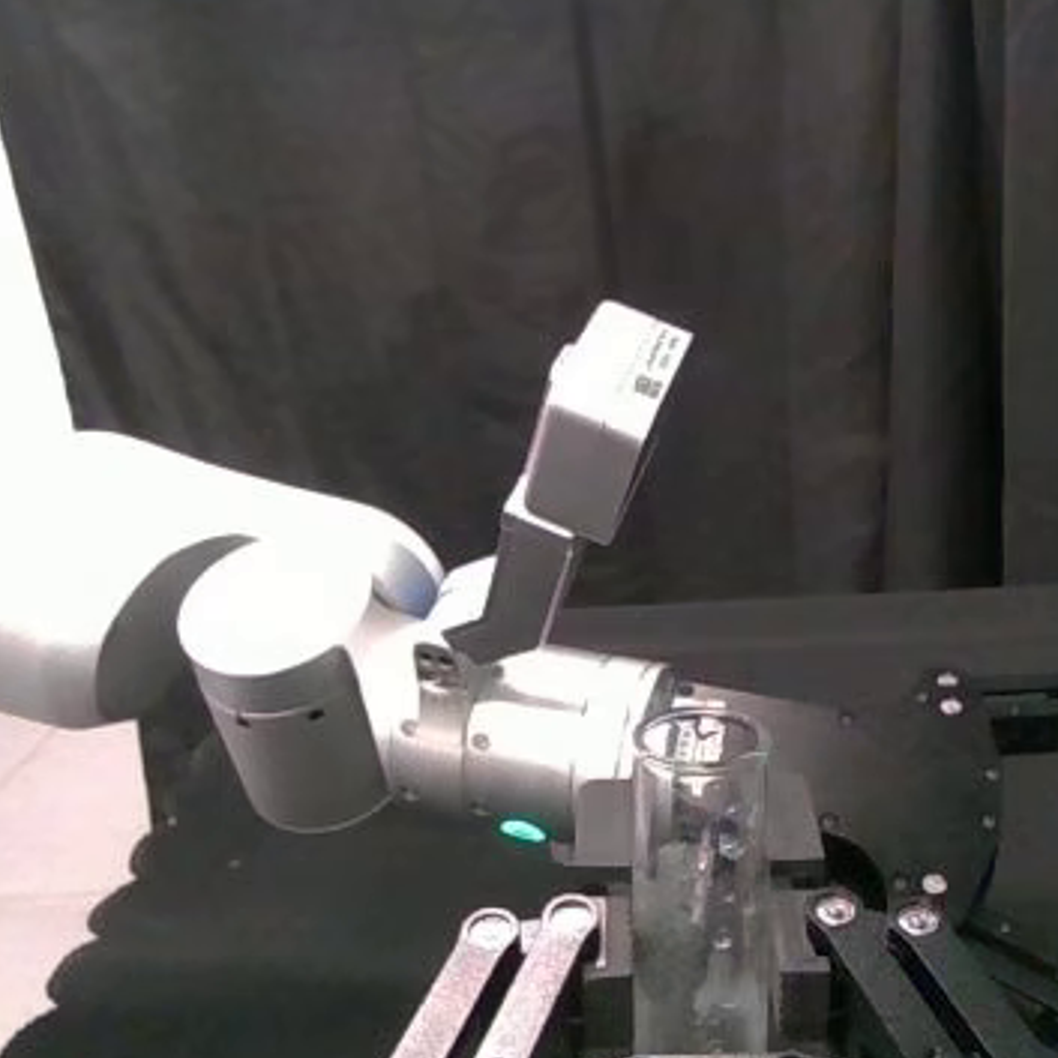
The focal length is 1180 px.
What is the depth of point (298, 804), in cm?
37.1
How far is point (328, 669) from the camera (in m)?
0.347
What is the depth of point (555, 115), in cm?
113.7
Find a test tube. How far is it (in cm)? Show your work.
Location: (699, 852)
Edge pixels: (633, 882), (765, 882)
Apparent size = 765 − 633 = 132 px
Actual size ≈ 1.6 cm
Depth = focal length × actual size / apparent size = 1180 × 1.6 / 132 = 14.3 cm
